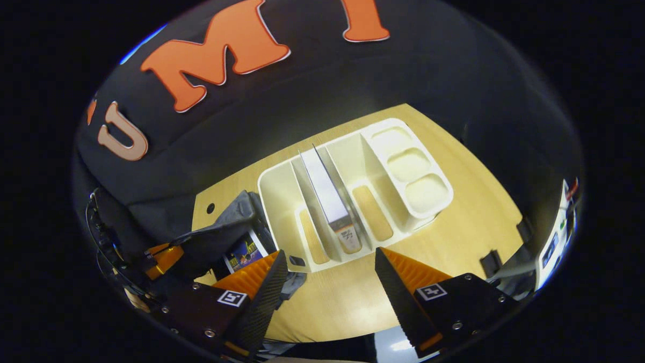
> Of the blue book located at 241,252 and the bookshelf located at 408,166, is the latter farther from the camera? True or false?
False.
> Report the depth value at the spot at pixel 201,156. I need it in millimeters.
549mm, roughly.
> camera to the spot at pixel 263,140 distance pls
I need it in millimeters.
The depth is 605mm.
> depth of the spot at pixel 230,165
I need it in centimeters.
I'd say 64.8cm.
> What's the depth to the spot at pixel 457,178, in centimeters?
Approximately 40.4cm.
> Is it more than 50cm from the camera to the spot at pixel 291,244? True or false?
False.
